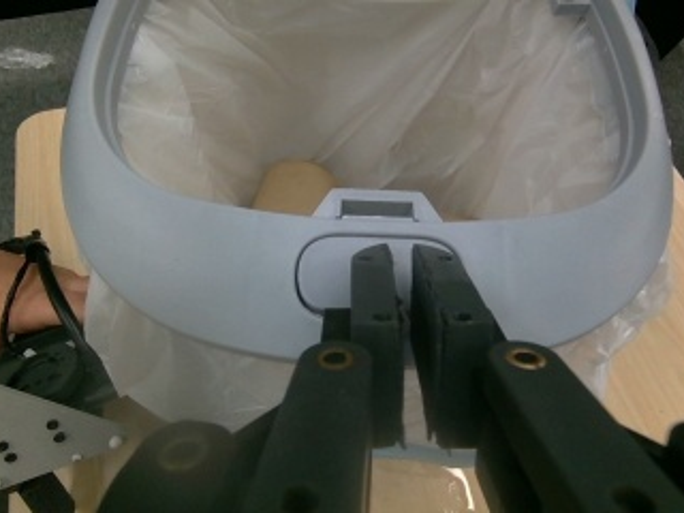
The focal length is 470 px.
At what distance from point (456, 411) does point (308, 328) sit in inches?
1.25

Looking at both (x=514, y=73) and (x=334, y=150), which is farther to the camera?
(x=334, y=150)

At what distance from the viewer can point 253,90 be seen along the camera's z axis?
250mm

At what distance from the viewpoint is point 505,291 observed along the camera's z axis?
0.097 meters

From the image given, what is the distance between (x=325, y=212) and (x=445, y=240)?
0.090 ft

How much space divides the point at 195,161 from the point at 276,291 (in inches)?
5.13

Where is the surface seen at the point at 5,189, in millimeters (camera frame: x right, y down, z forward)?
(-836, -168, 1180)

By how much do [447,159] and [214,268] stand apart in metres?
0.206

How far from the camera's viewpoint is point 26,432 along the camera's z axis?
0.215 meters

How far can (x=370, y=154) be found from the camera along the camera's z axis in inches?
11.88

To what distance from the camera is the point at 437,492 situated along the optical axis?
1.037 ft

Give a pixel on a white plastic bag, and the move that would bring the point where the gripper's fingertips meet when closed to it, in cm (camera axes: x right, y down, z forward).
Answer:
[379,97], offset (0.9, -9.9, 15.7)

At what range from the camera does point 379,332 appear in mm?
75

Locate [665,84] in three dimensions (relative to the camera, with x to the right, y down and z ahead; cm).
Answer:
(100.1, -53.2, 138.3)

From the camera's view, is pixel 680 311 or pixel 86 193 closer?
pixel 86 193

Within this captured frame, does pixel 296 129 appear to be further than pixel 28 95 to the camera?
No

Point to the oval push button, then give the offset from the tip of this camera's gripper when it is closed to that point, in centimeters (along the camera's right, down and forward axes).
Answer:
(336,270), offset (-1.4, -0.4, -1.7)

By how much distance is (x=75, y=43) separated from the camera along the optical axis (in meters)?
1.391

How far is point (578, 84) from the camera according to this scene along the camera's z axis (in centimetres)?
18.0
